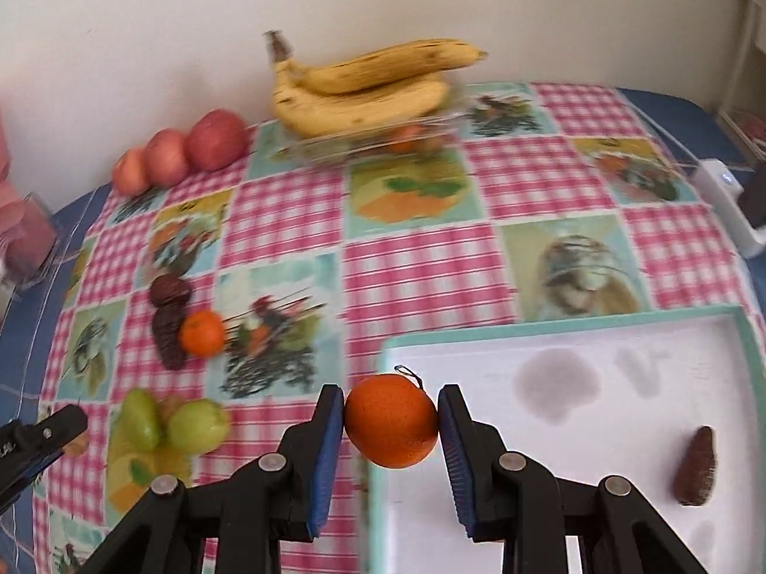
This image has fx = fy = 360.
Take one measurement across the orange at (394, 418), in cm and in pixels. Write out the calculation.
Real size ≈ 3.2 cm
Edges: (351, 443), (430, 398)
Size in the image = √((430 - 351)² + (443 - 398)²) = 91 px
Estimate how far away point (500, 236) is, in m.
0.272
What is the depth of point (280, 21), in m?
0.316
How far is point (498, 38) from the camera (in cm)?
34.3
